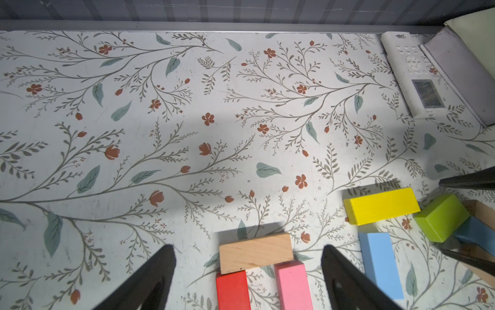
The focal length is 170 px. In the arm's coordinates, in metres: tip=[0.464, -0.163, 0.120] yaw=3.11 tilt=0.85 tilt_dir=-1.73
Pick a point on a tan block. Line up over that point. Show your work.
Tan block: pixel (255, 252)
Going straight down, the gripper lands at: (235, 240)
Gap right in the picture ≈ 0.020 m
Gap up in the picture ≈ -0.011 m
Picture right, in the arm's axes = (cos(yaw), sin(yaw)) = (cos(3.11), sin(3.11)) = (-1.000, 0.032)
Picture up, in the arm's axes = (-sin(yaw), cos(yaw)) = (-0.032, -1.000)
Move = gap right × picture right + gap up × picture up = 0.020 × (-1.000, 0.032) + (-0.011) × (-0.032, -1.000) = (-0.020, 0.012) m
New position = tip + move = (0.464, -0.163) + (-0.020, 0.012) = (0.444, -0.151) m
Length of the move = √((-0.020)² + 0.012²) = 0.023 m
Lined up to begin with (within 0.02 m)? 0.023 ≥ 0.02, so no
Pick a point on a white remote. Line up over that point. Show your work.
White remote: pixel (412, 78)
Going straight down, the gripper lands at: (235, 240)
Gap right in the picture ≈ 0.276 m
Gap up in the picture ≈ 0.217 m
Picture right, in the arm's axes = (cos(yaw), sin(yaw)) = (cos(3.11), sin(3.11)) = (-1.000, 0.032)
Picture up, in the arm's axes = (-sin(yaw), cos(yaw)) = (-0.032, -1.000)
Move = gap right × picture right + gap up × picture up = 0.276 × (-1.000, 0.032) + 0.217 × (-0.032, -1.000) = (-0.283, -0.208) m
New position = tip + move = (0.464, -0.163) + (-0.283, -0.208) = (0.181, -0.371) m
Length of the move = √((-0.283)² + (-0.208)²) = 0.351 m
Lined up to begin with (within 0.02 m)? 0.351 ≥ 0.02, so no
